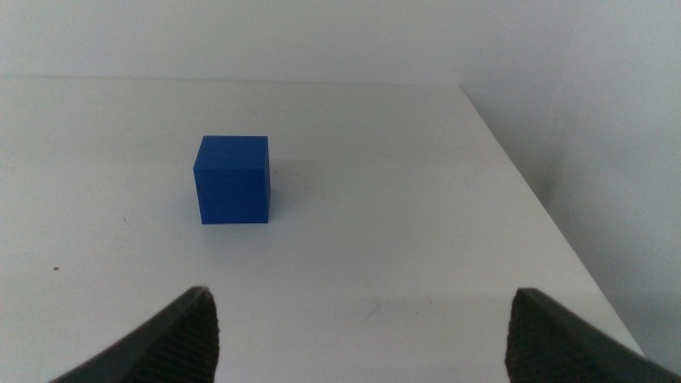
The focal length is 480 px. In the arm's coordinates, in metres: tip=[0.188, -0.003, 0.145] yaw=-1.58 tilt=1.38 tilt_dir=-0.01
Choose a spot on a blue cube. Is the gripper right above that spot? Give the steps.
Blue cube: at (232, 157)
Going straight down, the gripper lands: below the image
Offset right in the image ≈ -0.087 m
Offset up in the image ≈ 0.239 m
Image right, in the arm's axes = (cos(yaw), sin(yaw)) = (cos(-1.58), sin(-1.58)) = (-0.009, -1.000)
Image up, in the arm's axes = (-sin(yaw), cos(yaw)) = (1.000, -0.009)
Move = offset right × image right + offset up × image up = -0.087 × (-0.009, -1.000) + 0.239 × (1.000, -0.009) = (0.240, 0.085) m
Target = tip + move = (0.188, -0.003) + (0.240, 0.085) = (0.428, 0.082) m
Distance to move = √(0.240² + 0.085²) = 0.255 m
Lined up (within 0.02 m)? 0.255 ≥ 0.02, so no
